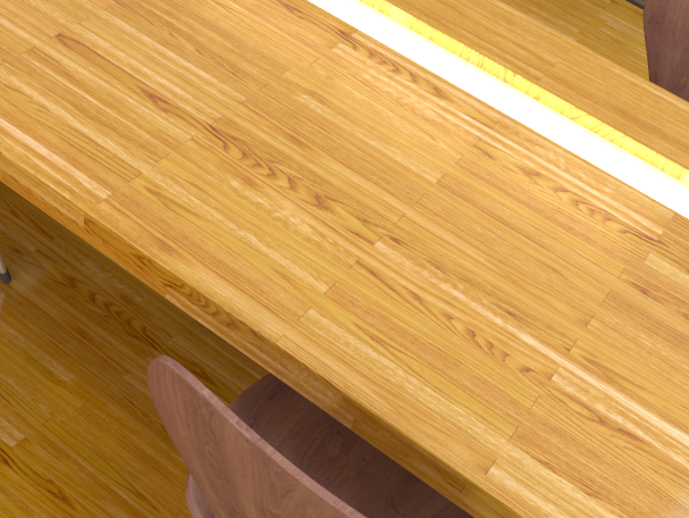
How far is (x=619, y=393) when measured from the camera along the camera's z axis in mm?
1060

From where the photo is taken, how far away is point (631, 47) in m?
3.27

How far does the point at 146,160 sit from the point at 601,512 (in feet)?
2.01

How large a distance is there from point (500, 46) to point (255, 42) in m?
0.36

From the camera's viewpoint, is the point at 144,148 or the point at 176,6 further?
the point at 176,6

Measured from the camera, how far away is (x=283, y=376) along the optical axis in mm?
1032

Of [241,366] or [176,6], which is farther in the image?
[241,366]

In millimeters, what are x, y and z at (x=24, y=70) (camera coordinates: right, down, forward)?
(-385, -226, 1201)

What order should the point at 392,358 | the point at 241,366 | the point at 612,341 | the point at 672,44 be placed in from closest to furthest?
the point at 392,358 → the point at 612,341 → the point at 241,366 → the point at 672,44

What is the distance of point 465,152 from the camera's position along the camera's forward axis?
1273 millimetres

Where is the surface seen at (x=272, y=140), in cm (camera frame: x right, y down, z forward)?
(-9, -14, 121)

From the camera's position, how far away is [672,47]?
2242mm

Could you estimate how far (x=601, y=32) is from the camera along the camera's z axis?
130 inches

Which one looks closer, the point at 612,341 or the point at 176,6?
the point at 612,341

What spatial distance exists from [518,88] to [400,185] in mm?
321

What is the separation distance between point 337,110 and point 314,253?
252 millimetres

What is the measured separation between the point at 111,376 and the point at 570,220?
82cm

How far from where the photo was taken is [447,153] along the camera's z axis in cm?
126

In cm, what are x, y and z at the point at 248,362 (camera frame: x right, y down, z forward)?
(-17, 18, 173)

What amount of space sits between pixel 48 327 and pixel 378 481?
29.4 inches

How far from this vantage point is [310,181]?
3.86 ft

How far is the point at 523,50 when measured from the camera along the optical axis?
57.3 inches

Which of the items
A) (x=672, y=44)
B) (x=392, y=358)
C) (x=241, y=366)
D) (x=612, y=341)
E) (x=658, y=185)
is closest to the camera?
(x=392, y=358)
